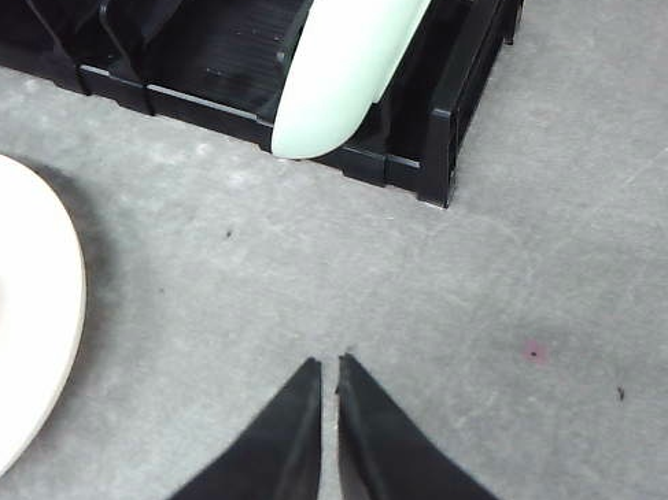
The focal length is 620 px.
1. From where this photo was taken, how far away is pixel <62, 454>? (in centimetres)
28.8 centimetres
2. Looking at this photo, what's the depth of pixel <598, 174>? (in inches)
11.8 inches
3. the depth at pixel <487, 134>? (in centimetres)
31.7 centimetres
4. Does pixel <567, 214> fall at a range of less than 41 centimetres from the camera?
yes
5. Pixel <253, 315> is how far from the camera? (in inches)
11.8 inches
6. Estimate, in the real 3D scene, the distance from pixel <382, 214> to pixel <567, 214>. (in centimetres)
8.7 centimetres
